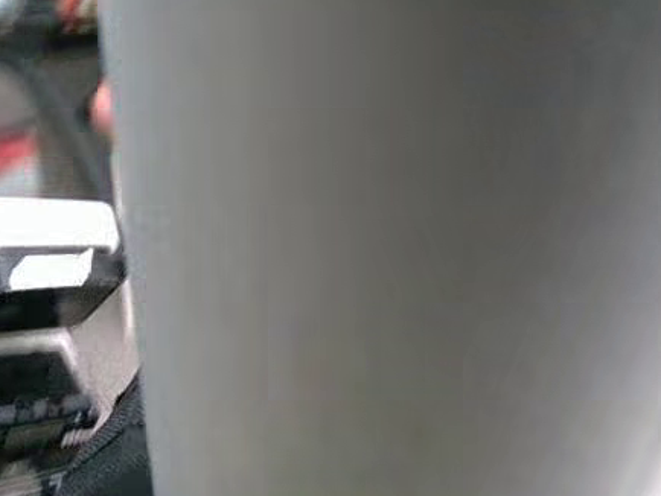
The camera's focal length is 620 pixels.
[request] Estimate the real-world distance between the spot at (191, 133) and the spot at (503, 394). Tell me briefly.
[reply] Best guess: 29 millimeters.
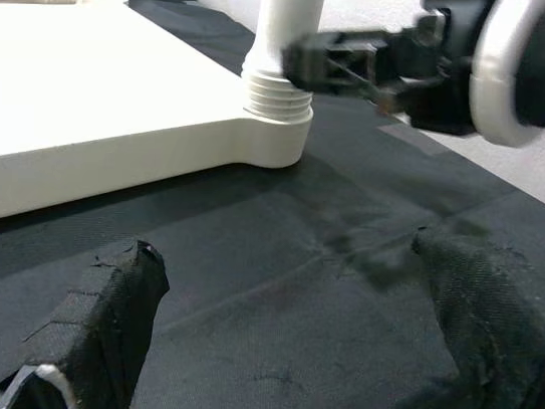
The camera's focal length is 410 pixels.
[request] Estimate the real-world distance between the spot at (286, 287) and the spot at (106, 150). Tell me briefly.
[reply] Best guess: 135 millimeters.
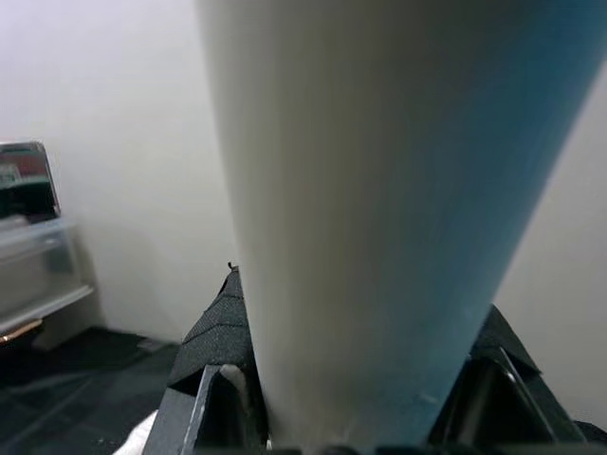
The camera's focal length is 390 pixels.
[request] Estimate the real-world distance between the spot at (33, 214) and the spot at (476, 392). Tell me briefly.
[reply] Best guess: 831 millimeters.
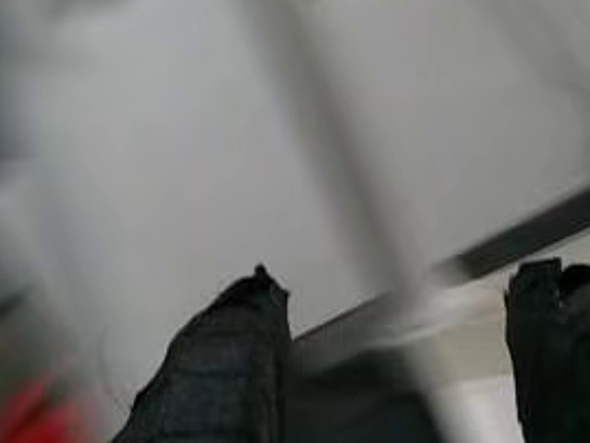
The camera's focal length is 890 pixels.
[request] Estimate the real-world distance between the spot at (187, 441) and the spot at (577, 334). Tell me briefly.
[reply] Best guess: 37 millimeters.
